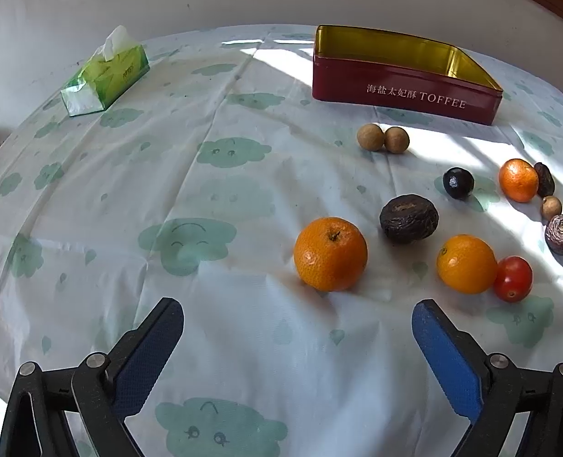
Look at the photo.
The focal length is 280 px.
Euclidean distance point [99, 60] to the counter at [250, 344]:
44 cm
depth at the orange at [330, 254]:
14 cm
point [374, 180] depth estimate:
21 cm
